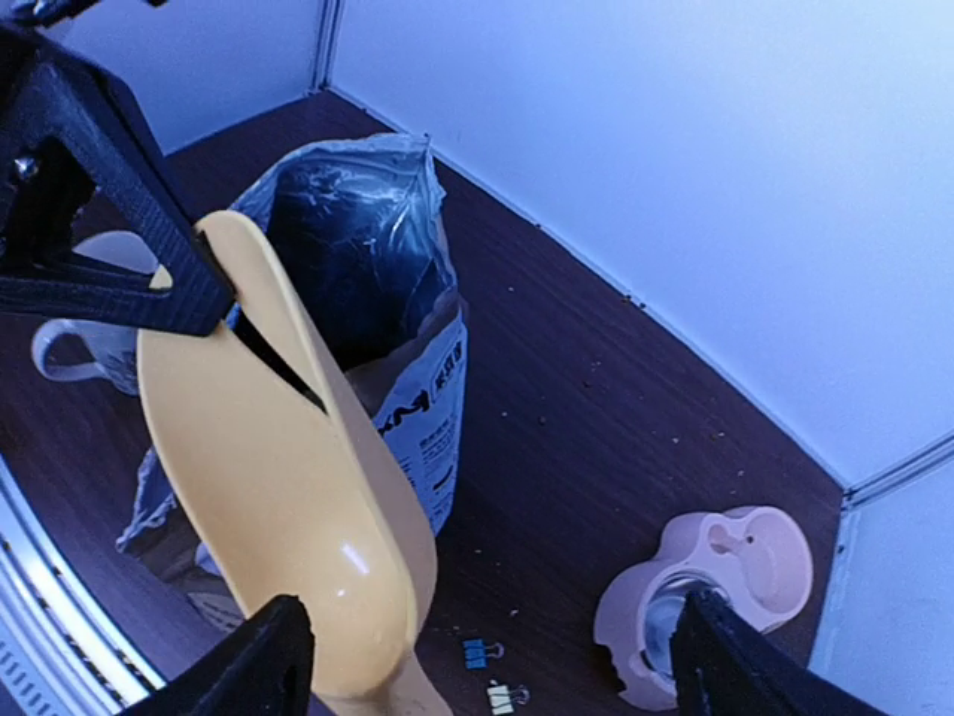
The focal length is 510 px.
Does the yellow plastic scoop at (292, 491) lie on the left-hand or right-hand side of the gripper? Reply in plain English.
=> To grasp the yellow plastic scoop at (292, 491), the jaws have to slide left.
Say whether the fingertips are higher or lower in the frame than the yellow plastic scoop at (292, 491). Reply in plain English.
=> The fingertips are lower in the frame.
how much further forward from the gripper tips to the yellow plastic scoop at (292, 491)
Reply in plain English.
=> The gripper's remaining advance to be level with the yellow plastic scoop at (292, 491) is 3.7 centimeters.
